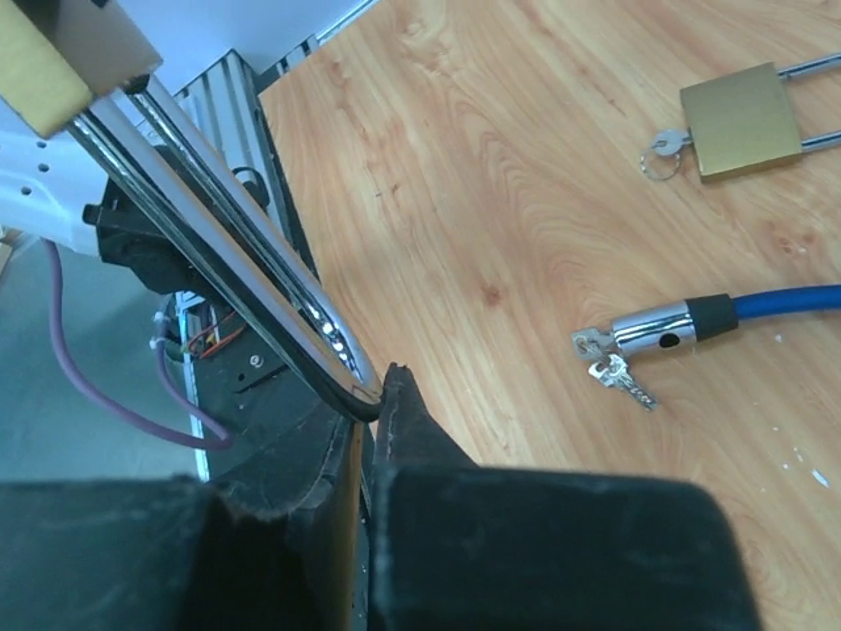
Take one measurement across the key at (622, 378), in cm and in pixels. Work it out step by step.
Physical span ≈ 3.7 cm
Edge pixels: (601, 361), (655, 405)
Span in pixels = sqrt((655 - 601)^2 + (405 - 361)^2) = 70 px
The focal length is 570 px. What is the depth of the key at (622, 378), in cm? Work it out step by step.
Depth = focal length * physical span / span in pixels = 570 * 3.7 / 70 = 30.1 cm
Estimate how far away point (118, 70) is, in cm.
6.9
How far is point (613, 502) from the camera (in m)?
0.033
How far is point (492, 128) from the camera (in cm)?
42.9
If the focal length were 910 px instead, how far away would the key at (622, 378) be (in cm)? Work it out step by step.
Depth = focal length * physical span / span in pixels = 910 * 3.7 / 70 = 48.1 cm
